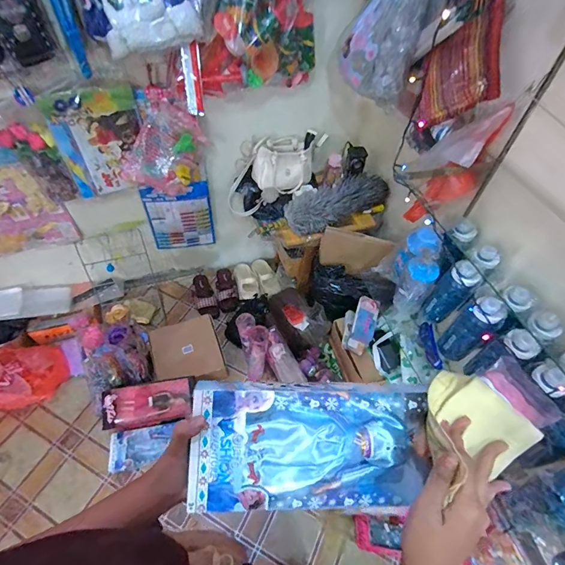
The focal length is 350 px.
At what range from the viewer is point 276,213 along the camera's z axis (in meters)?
1.308

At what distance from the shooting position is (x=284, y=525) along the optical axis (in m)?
1.173

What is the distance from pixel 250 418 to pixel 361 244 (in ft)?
3.202

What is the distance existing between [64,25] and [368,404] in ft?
3.326

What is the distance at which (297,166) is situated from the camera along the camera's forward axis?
51.23 inches

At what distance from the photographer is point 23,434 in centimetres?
132.0

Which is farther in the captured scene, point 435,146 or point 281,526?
point 281,526

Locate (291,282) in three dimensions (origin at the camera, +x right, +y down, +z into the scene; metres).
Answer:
(0.039, -0.001, 1.574)

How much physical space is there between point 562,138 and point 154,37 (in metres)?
0.903

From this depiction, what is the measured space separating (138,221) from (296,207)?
0.655 m

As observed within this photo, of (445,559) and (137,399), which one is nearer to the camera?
(445,559)

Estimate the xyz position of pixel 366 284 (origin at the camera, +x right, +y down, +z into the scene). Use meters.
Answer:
(0.288, 0.007, 1.216)

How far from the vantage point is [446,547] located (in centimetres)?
30.5

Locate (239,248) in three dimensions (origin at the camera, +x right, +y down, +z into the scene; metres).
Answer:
(-0.208, -0.165, 1.715)

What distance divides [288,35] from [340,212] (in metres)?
0.539

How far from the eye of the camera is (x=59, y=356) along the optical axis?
1.439 metres

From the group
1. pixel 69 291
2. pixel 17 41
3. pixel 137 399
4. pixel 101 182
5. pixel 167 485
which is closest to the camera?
pixel 167 485

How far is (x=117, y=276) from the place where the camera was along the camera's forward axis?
1.547 meters

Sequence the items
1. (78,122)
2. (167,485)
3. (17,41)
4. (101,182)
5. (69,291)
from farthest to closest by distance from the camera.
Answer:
(69,291) → (101,182) → (78,122) → (17,41) → (167,485)

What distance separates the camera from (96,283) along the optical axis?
1569 millimetres

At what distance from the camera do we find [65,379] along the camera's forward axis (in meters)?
1.436

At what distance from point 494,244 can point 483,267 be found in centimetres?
9.6

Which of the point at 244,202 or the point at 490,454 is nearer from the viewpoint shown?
the point at 490,454
